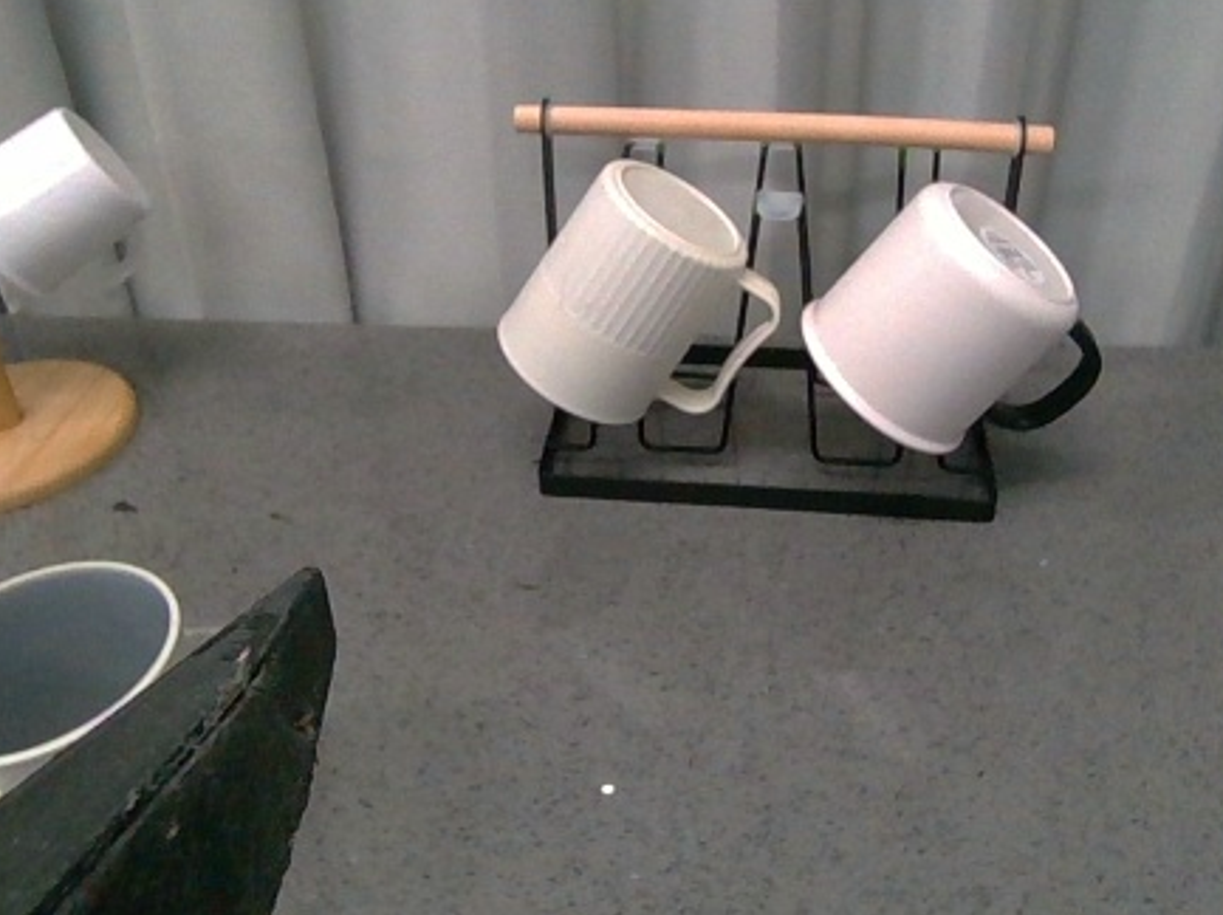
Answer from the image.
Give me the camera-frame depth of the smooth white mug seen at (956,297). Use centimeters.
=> 45.5
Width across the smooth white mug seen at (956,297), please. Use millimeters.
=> 111
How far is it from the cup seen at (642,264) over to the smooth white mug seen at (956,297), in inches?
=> 5.1
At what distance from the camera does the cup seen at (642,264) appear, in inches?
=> 18.6
